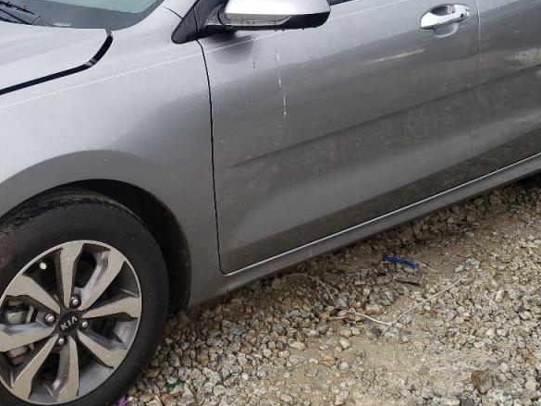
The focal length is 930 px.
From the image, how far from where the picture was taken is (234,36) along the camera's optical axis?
2.83 metres

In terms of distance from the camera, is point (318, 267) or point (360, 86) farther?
point (318, 267)

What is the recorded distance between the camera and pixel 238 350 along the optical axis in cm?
325

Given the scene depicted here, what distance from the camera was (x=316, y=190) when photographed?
124 inches

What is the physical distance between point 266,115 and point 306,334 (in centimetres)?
87

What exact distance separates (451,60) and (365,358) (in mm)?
1111

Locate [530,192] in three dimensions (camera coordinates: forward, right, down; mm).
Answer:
(4625, 1249, -55)

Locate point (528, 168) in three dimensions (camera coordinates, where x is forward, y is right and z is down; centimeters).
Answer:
(402, 108, -15)

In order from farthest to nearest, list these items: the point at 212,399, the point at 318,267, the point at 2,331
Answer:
the point at 318,267 → the point at 212,399 → the point at 2,331

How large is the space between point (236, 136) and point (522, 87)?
4.77ft

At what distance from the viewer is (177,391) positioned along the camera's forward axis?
119 inches

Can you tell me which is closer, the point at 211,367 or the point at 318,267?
the point at 211,367

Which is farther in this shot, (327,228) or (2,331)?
(327,228)

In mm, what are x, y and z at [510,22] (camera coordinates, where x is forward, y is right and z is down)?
(3604, 919, -693)

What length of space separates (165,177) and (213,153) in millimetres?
181

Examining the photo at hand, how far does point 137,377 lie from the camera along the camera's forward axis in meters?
2.89

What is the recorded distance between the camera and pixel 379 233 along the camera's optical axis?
394cm

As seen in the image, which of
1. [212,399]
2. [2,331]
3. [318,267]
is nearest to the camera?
[2,331]

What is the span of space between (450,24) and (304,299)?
1.16 metres

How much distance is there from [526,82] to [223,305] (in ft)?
4.89

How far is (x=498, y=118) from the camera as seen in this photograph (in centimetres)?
373

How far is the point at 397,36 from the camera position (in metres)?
3.23

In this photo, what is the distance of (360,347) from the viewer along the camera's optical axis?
329cm
